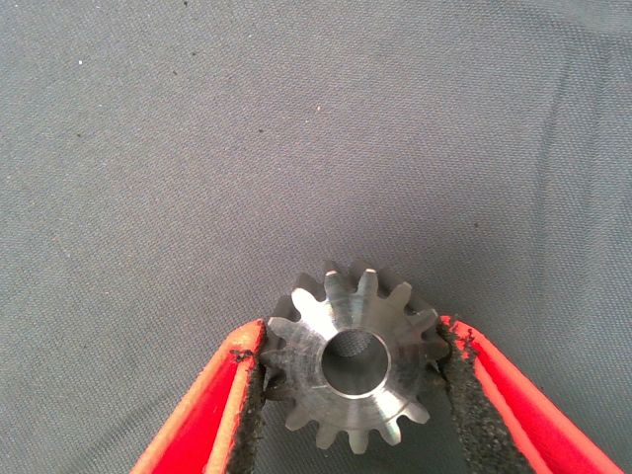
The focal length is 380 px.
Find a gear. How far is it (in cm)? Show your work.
Location: (350, 360)
Opposite edges: (326, 447), (376, 272)
Apparent span = √((376 - 326)² + (447 - 272)²) = 182 px
True span ≈ 4.0 cm
Distance from the camera = focal length × true span / apparent span = 380 × 4.0 / 182 = 8.4 cm
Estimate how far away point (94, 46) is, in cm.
10.5
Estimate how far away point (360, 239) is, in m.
0.11
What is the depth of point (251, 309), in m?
0.11
